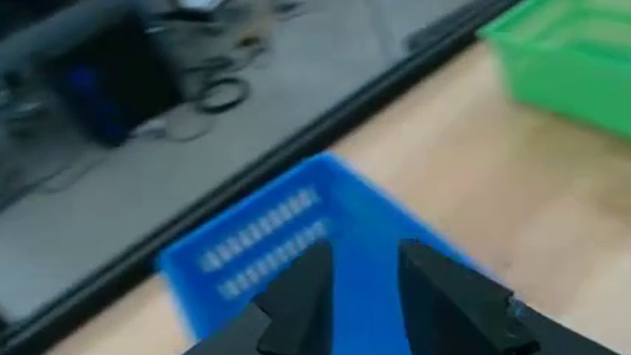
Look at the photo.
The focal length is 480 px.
- If I'm looking through this camera, how far away is the surface at [441, 305]?
- 7.8 centimetres
- Which of the surface at [126, 341] and the surface at [24, 65] is the camera farther from?
- the surface at [24, 65]
- the surface at [36, 152] further than 100 centimetres from cam
(yes/no)
- yes
- For this photo, is the surface at [569, 65] or the surface at [31, 262] closer to the camera?
- the surface at [569, 65]
- What's the distance to the surface at [356, 317] from the camera position?
- 26.0 centimetres
- Please give distance of the surface at [441, 305] from the surface at [126, 341].
- 27.3 centimetres
